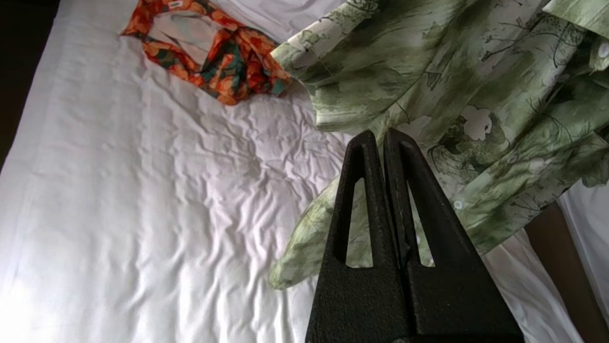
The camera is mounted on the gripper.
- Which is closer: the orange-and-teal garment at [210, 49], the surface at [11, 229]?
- the surface at [11, 229]
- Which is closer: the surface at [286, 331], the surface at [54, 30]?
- the surface at [286, 331]
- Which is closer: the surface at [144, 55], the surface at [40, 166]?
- the surface at [40, 166]
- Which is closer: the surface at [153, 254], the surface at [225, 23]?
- the surface at [153, 254]
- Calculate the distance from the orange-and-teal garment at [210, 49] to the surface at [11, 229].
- approx. 22.0 inches
